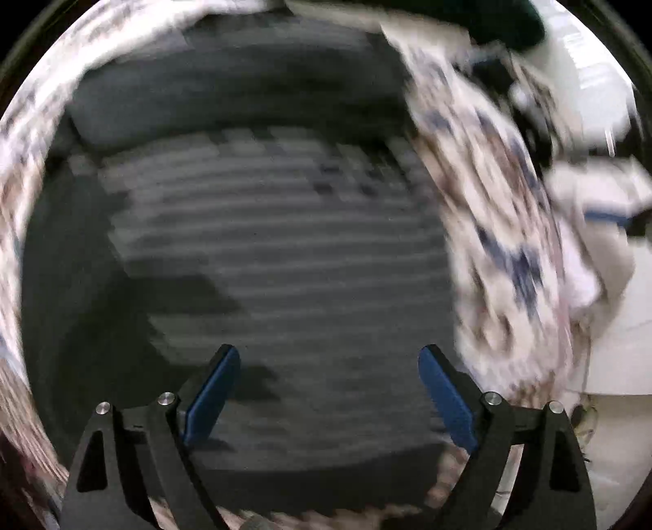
Order point (532, 290) and the sweater at (277, 245) by distance to the camera: which is closest? Use a full sentence.
Depth-wise, of point (532, 290) and the sweater at (277, 245), the nearer is the sweater at (277, 245).
How far do you reckon point (144, 323) is from the sweater at (277, 245) in mm? Use a full sentence.
Between point (144, 323) and the sweater at (277, 245), the distance is 132 mm.
What's the range from the camera to point (339, 292) in mm? Use a full sentence.
Point (339, 292) is at a depth of 202 mm.
Need depth of point (144, 323) from the camera. Answer in mm. Use a full sentence.
The picture puts point (144, 323) at a depth of 163 mm.
Please determine whether point (227, 231) is closer to the camera than point (536, 340).
yes
Under 100 mm from the camera, point (214, 204)?
no
How far apart, point to point, are point (278, 266) and point (532, 290) in mm? Use a full sentence.
The segment joining point (278, 266) and point (532, 290) has a length of 291 mm.
Distance of point (339, 292) relative to point (227, 231) in mm? Use a full sentence.
Point (339, 292) lies at a distance from point (227, 231) of about 104 mm.
